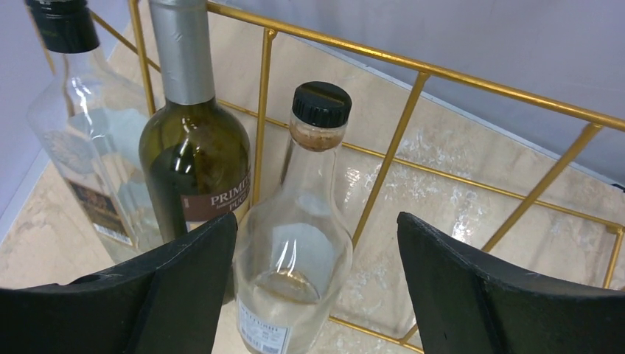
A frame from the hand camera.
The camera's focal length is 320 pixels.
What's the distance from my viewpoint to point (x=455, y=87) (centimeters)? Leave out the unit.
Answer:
35.2
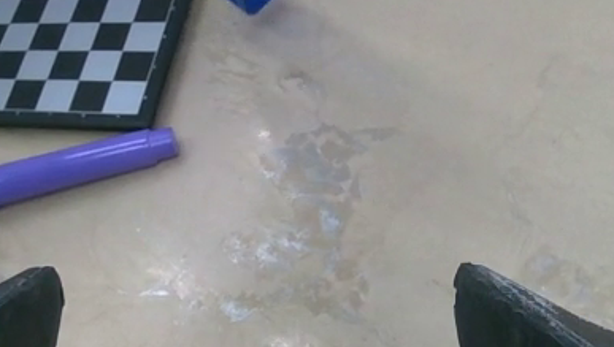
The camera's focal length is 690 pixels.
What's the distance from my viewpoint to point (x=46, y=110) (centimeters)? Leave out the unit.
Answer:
63.1
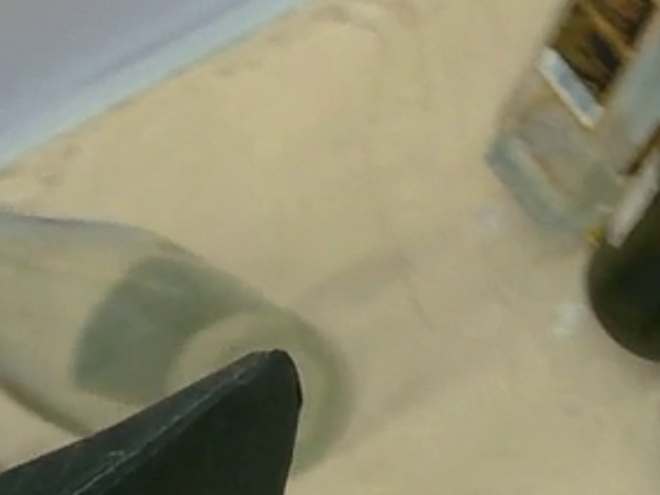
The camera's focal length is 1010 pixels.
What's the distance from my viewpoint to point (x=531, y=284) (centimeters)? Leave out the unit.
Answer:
49.8
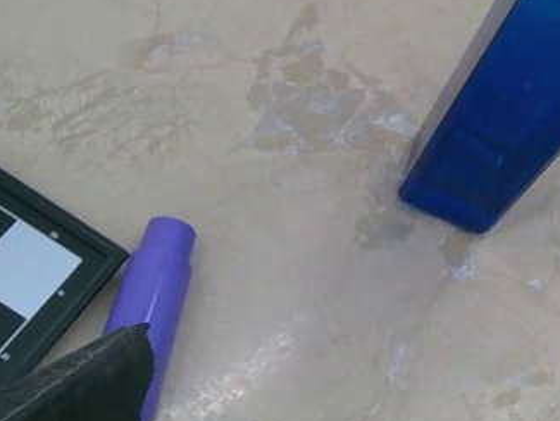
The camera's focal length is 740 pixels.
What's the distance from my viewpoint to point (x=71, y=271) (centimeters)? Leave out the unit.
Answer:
36.7
